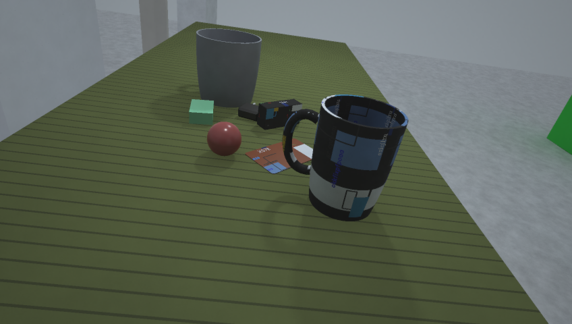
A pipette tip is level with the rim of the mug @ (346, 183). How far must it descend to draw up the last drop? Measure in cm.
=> 9.8 cm
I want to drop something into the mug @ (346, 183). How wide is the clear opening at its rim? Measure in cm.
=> 7.2 cm
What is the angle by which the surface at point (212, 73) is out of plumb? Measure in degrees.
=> 3 deg
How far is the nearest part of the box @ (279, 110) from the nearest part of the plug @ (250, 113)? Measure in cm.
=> 0.7 cm
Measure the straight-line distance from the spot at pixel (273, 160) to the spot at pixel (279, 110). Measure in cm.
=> 9.8 cm
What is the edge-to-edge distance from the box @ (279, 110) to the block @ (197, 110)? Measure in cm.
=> 6.2 cm
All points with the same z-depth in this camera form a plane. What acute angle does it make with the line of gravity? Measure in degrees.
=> 30 deg
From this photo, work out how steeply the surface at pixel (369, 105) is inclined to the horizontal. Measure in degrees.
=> 90 deg
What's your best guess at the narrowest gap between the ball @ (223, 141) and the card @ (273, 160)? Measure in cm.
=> 1.2 cm
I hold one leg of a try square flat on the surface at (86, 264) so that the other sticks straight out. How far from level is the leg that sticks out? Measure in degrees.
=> 90 deg
